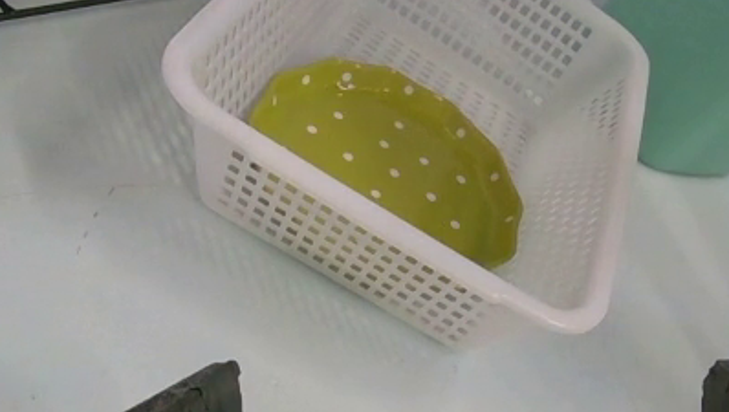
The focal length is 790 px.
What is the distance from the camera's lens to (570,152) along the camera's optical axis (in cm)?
59.6

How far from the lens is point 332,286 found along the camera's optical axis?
1.605 ft

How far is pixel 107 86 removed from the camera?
517 millimetres

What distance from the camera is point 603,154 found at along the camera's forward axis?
54.7cm

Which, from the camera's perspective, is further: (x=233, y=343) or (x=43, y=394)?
(x=233, y=343)

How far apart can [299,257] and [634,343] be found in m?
0.266

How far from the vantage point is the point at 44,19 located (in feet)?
1.744

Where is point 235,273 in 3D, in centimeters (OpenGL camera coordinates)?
(-7.2, -4.0, -46.7)

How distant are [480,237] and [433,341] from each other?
92 millimetres

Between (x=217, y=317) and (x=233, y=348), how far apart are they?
0.067ft

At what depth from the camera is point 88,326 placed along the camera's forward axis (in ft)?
1.352

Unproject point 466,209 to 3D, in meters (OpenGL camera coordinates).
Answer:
(0.073, -0.003, -0.558)

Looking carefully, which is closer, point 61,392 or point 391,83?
point 61,392

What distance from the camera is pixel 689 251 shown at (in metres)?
0.674

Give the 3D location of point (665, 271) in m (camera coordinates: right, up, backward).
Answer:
(0.256, -0.055, -0.640)

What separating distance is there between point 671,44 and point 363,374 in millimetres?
418

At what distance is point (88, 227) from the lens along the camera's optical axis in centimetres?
44.9

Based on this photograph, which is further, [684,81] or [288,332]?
[684,81]

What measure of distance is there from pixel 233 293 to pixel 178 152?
0.102 m

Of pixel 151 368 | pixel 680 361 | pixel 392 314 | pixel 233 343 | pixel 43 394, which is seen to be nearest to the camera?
pixel 43 394

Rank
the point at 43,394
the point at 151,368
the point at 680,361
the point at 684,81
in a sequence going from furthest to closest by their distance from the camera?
the point at 684,81 → the point at 680,361 → the point at 151,368 → the point at 43,394

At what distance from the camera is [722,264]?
2.241ft

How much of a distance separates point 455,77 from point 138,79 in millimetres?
265
